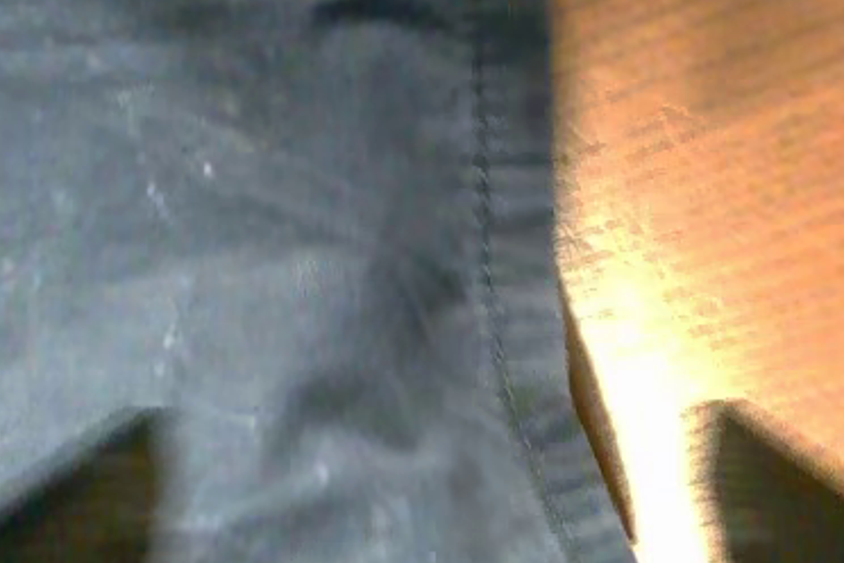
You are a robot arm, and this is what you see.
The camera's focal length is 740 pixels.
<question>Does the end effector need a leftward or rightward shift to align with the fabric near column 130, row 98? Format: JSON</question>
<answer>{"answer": "left"}</answer>
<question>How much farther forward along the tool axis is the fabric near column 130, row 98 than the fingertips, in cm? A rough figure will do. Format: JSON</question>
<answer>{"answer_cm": 5}</answer>
